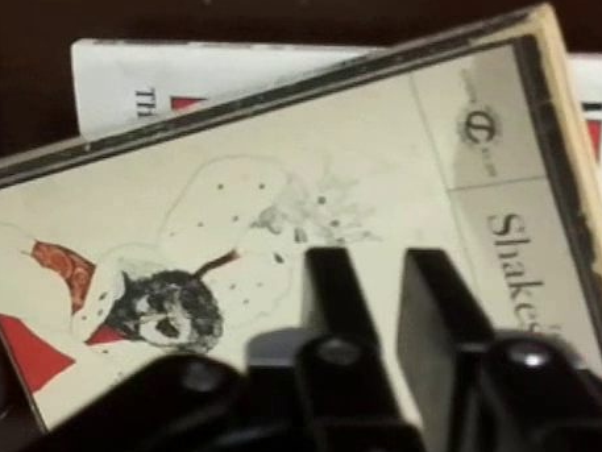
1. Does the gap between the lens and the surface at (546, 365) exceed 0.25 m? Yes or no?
No
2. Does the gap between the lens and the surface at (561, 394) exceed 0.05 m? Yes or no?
Yes
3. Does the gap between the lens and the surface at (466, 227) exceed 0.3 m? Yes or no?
No
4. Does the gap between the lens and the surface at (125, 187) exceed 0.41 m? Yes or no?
No
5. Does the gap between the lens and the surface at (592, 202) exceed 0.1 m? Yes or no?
Yes
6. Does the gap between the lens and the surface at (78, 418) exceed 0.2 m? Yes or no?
No
